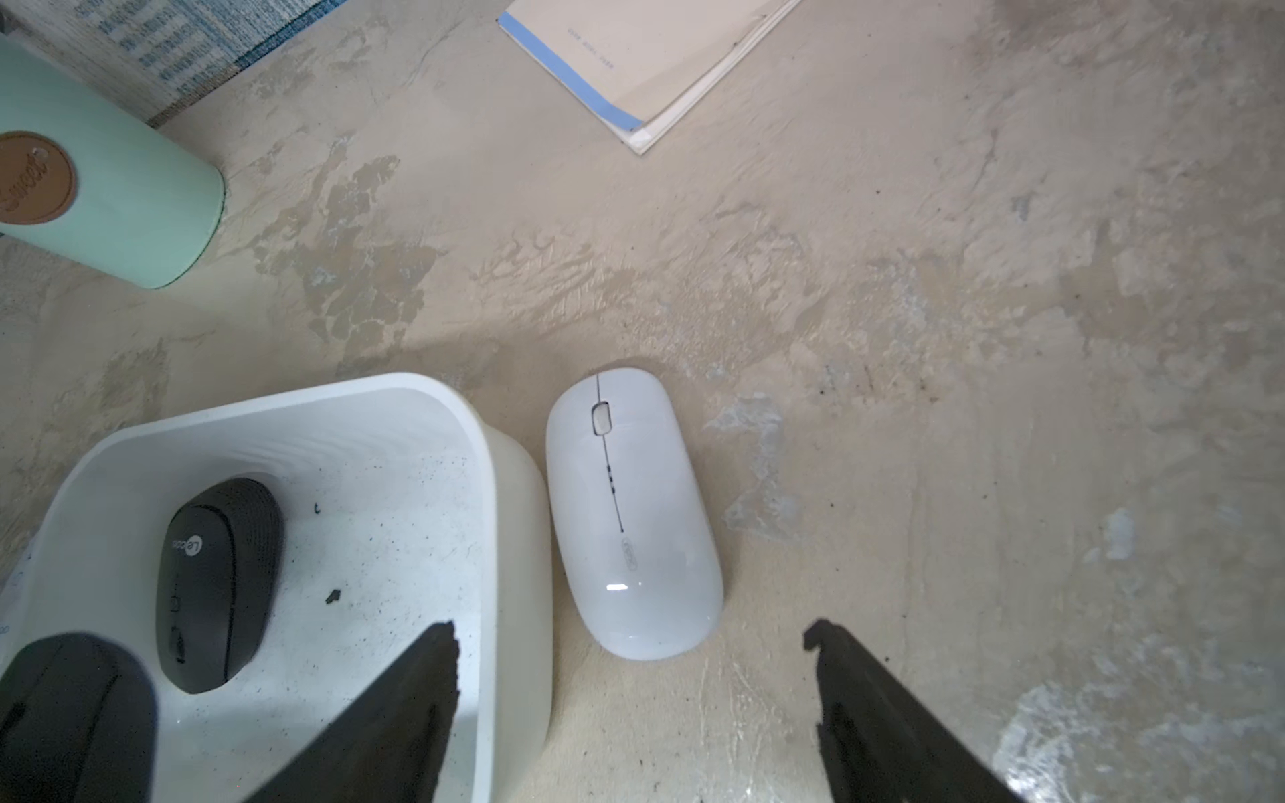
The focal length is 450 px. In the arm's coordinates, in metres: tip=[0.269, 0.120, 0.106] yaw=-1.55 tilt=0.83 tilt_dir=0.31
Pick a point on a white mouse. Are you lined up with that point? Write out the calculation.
White mouse: pixel (631, 522)
Where the gripper would land if it went straight down: (698, 617)
Gap right in the picture: about -0.021 m
Gap up in the picture: about 0.030 m
Picture right, in the arm's axes = (cos(yaw), sin(yaw)) = (cos(-1.55), sin(-1.55)) = (0.021, -1.000)
Picture up, in the arm's axes = (-sin(yaw), cos(yaw)) = (1.000, 0.021)
Move = gap right * picture right + gap up * picture up = -0.021 * (0.021, -1.000) + 0.030 * (1.000, 0.021) = (0.030, 0.022) m
New position = tip + move = (0.269, 0.120) + (0.030, 0.022) = (0.299, 0.142) m
Length of the move = sqrt(0.030^2 + 0.022^2) = 0.037 m
Lined up (within 0.02 m)? 0.037 >= 0.02, so no
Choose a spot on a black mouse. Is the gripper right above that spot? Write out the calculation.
Black mouse: pixel (221, 553)
Where the gripper would land if it went straight down: (698, 617)
Gap right in the picture: about -0.239 m
Gap up in the picture: about 0.020 m
Picture right, in the arm's axes = (cos(yaw), sin(yaw)) = (cos(-1.55), sin(-1.55)) = (0.021, -1.000)
Picture up, in the arm's axes = (-sin(yaw), cos(yaw)) = (1.000, 0.021)
Move = gap right * picture right + gap up * picture up = -0.239 * (0.021, -1.000) + 0.020 * (1.000, 0.021) = (0.015, 0.239) m
New position = tip + move = (0.269, 0.120) + (0.015, 0.239) = (0.284, 0.359) m
Length of the move = sqrt(0.015^2 + 0.239^2) = 0.239 m
Lined up (within 0.02 m)? 0.239 >= 0.02, so no
